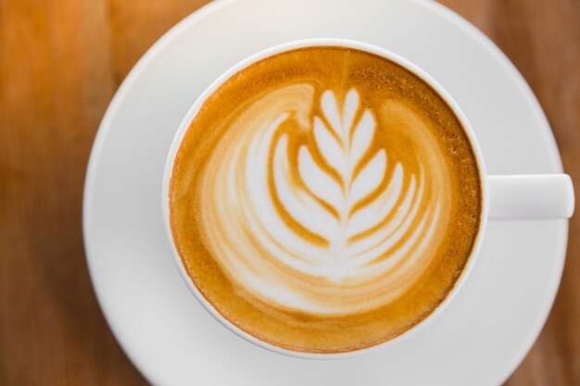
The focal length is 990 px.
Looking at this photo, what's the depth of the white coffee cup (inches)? 12 inches.
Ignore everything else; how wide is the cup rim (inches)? 4 inches.
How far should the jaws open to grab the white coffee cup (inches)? 3 inches.
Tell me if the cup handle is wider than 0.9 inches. No.
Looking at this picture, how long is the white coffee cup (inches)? 5 inches.
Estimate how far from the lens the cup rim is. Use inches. 12 inches.
